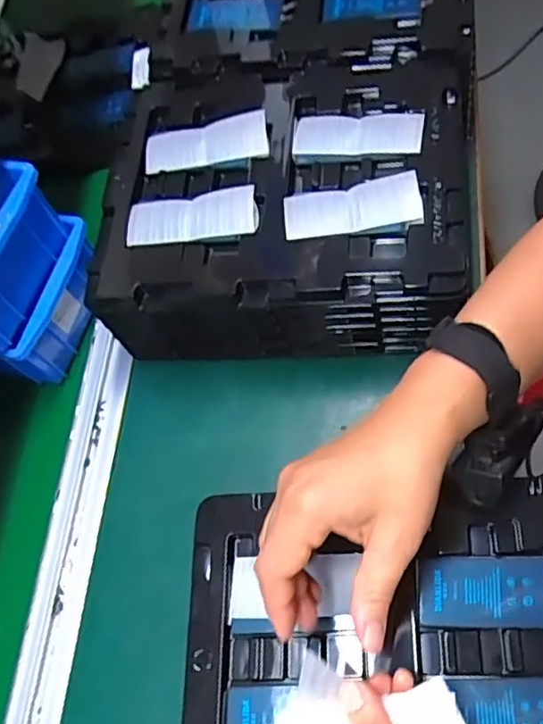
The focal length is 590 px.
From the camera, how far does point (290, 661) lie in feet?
1.153

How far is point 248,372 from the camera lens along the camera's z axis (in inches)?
19.74

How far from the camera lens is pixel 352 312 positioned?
43.1cm

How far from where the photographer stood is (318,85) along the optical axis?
0.524 meters

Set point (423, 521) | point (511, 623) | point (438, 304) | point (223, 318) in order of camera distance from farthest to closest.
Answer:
point (223, 318), point (438, 304), point (511, 623), point (423, 521)

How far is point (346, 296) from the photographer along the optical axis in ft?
1.387

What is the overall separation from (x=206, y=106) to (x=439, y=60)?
195 mm

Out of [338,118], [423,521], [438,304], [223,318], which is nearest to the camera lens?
[423,521]

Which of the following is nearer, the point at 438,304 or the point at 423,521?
the point at 423,521

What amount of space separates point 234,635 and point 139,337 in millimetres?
245

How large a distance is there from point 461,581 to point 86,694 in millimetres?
272

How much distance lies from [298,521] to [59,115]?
580 mm

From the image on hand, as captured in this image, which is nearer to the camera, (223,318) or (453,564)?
(453,564)

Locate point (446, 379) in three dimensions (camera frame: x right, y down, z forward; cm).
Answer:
(9.3, 1.0, 30.1)

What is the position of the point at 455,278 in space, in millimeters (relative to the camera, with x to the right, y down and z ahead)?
(128, -55, 403)

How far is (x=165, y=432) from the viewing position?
0.489 meters

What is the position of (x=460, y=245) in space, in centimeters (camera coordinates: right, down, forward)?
(13.6, -8.1, 42.1)

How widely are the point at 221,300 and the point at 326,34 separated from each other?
0.873 ft

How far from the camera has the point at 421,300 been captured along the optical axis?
1.348ft

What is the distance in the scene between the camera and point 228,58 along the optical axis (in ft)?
1.819

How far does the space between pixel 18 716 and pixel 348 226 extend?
16.66 inches

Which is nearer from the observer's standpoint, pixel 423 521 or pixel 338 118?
pixel 423 521

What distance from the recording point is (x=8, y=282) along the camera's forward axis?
0.477 metres
